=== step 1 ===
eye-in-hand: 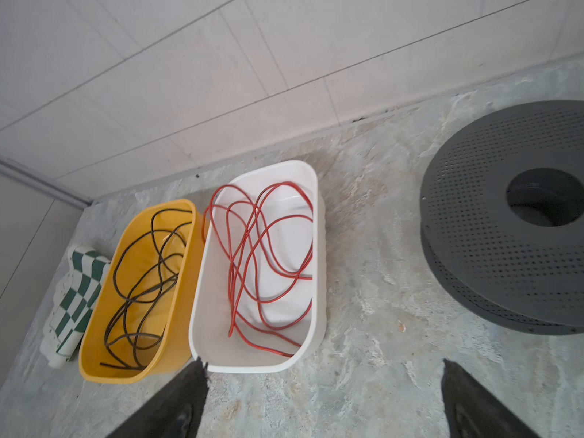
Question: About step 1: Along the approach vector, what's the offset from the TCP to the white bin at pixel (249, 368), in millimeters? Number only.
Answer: 103

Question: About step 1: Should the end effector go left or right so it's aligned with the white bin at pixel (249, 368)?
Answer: left

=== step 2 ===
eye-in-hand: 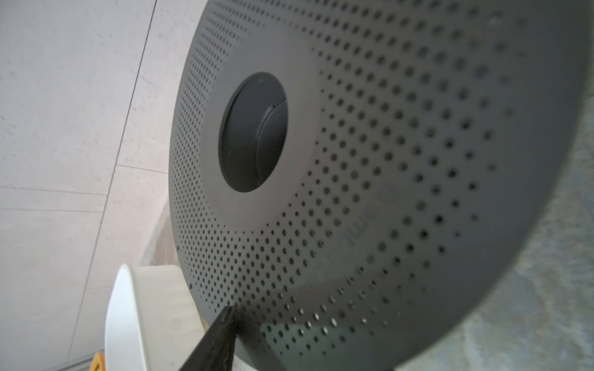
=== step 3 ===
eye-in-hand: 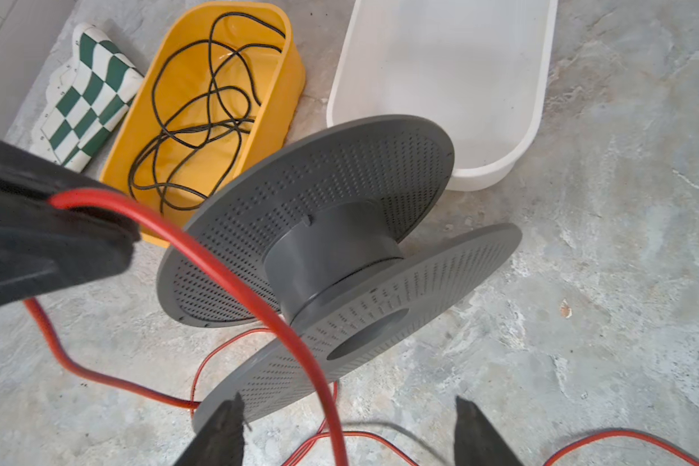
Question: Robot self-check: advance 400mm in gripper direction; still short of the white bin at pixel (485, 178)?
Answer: no

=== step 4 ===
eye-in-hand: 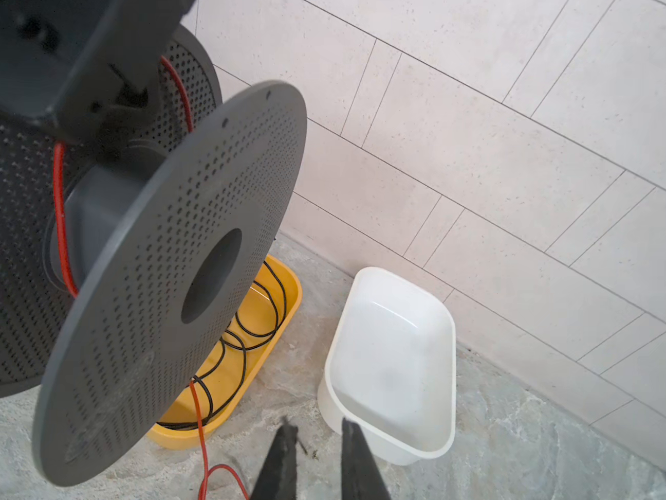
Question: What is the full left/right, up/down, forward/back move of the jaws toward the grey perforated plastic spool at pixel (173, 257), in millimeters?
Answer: left by 48, up by 31, forward by 44

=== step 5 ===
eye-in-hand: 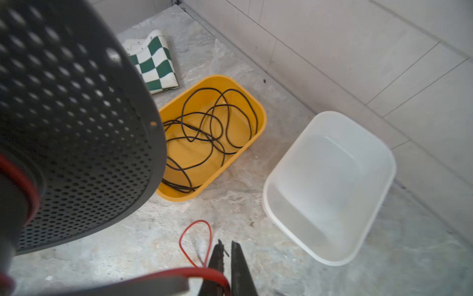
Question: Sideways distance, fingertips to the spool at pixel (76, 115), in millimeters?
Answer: left by 56

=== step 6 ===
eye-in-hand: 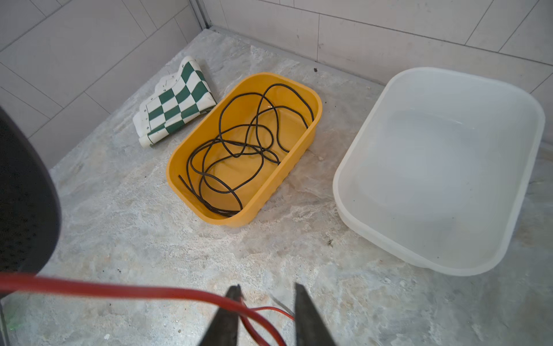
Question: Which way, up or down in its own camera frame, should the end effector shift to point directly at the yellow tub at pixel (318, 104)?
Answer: up

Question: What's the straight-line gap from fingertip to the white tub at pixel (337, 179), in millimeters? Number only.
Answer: 175

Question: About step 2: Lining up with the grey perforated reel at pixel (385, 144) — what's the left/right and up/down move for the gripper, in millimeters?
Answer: right by 29, up by 74

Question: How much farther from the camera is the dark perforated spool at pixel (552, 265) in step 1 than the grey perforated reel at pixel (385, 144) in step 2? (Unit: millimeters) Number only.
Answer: 131

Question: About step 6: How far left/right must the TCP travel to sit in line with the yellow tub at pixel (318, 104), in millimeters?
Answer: right by 81

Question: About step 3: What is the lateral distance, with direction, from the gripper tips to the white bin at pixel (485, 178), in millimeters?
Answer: right by 108

